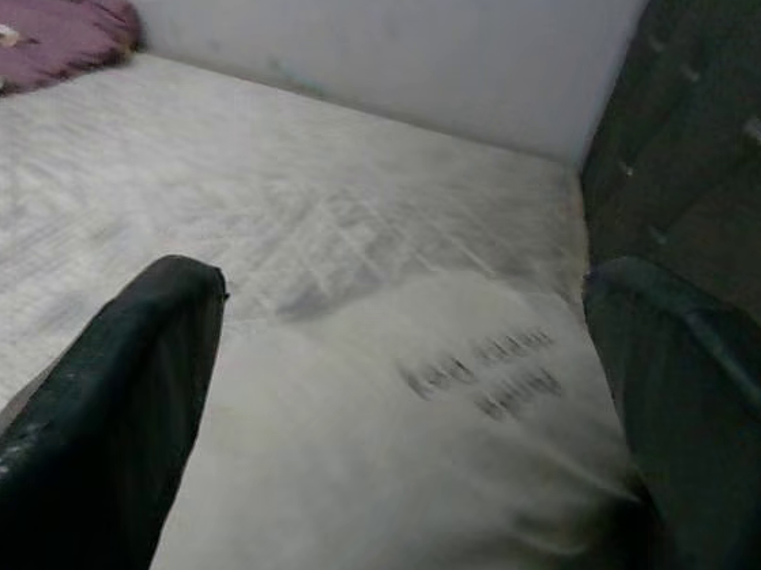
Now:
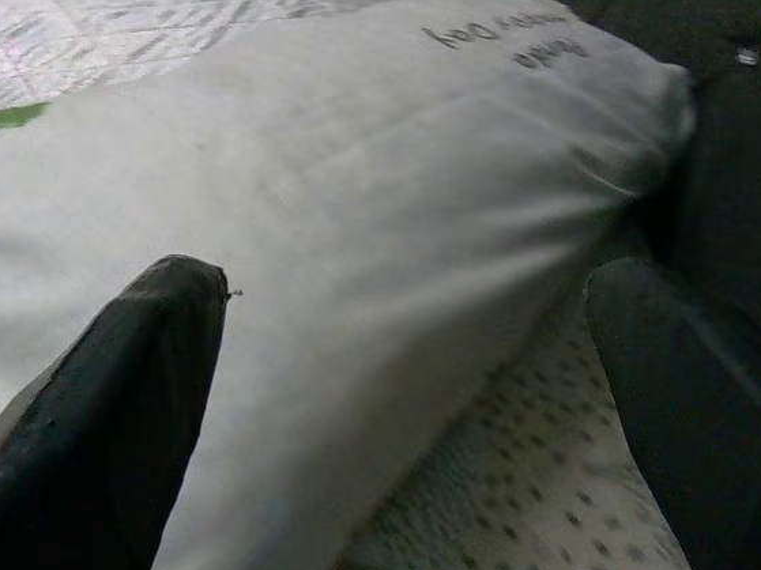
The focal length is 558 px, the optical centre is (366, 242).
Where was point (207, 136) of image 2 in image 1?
[182, 510]
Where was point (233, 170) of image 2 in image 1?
[191, 560]
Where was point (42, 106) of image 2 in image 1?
hidden
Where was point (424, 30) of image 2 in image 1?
[402, 373]
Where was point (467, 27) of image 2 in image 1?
[446, 366]
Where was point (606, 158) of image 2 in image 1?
[554, 524]
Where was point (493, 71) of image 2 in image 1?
[455, 429]
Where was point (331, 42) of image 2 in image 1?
[318, 383]
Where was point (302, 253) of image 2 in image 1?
out of view
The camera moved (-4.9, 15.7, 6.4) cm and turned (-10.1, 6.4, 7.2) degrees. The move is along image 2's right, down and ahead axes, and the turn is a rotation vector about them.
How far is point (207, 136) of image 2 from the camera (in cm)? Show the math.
Same point in image 1: (182, 510)
Lens distortion: small
Corrected for the turn = (182, 510) rotated by (10.1, -6.4, -7.2) degrees = (154, 429)
Shift in y = 429 - 136 = 293 px
Pixels from centre = 429 - 242 = 187 px
Depth = (focal length · move down - pixels from centre · move ahead) / shift = (558 · 15.7 - 187 · 6.4) / 293 = (8760.6 - 1196.8) / 293 = 7563.8 / 293 = 25.8 cm
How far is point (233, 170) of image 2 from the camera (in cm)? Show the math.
Same point in image 1: (191, 560)
Lens distortion: small
Corrected for the turn = (191, 560) rotated by (10.1, -6.4, -7.2) degrees = (172, 471)
Shift in y = 471 - 170 = 301 px
Pixels from centre = 471 - 242 = 229 px
Depth = (focal length · move down - pixels from centre · move ahead) / shift = (558 · 15.7 - 229 · 6.4) / 301 = (8760.6 - 1465.6) / 301 = 7295 / 301 = 24.2 cm
